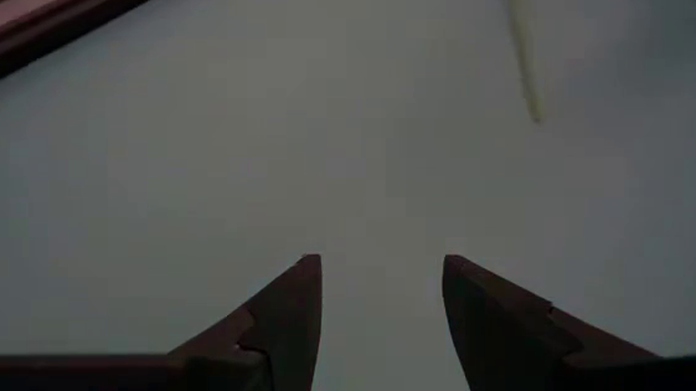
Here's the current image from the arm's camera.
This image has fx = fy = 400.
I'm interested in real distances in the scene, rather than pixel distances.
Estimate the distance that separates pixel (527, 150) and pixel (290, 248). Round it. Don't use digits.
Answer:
Twenty-two centimetres.
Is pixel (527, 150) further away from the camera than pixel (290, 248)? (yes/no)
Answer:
Yes.
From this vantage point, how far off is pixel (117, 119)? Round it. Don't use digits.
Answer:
Twenty-nine centimetres.
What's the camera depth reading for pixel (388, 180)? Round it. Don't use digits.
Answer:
Thirty-one centimetres.
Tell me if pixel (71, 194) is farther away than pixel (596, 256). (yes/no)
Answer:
No.
